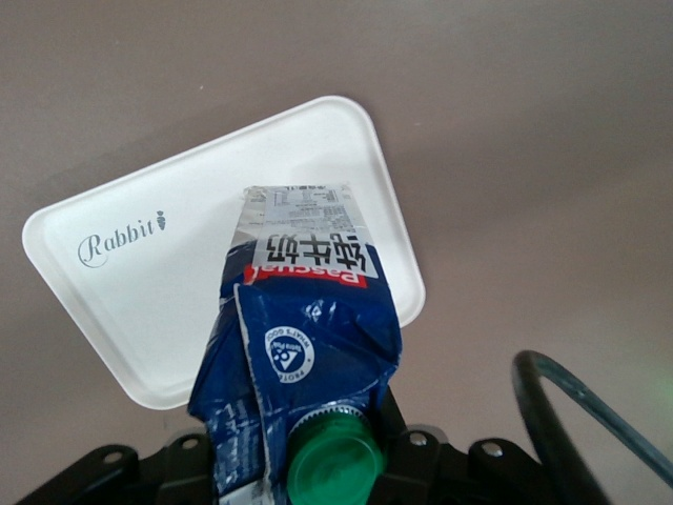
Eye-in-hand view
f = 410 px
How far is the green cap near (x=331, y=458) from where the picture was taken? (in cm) About 11.4 centimeters
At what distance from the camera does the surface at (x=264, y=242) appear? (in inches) About 7.1 inches
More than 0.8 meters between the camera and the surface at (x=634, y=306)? No
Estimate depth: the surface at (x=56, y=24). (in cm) About 29.3 centimeters
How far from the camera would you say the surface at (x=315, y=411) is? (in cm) About 12.0 centimeters
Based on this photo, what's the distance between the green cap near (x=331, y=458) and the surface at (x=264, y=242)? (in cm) About 9.6 centimeters
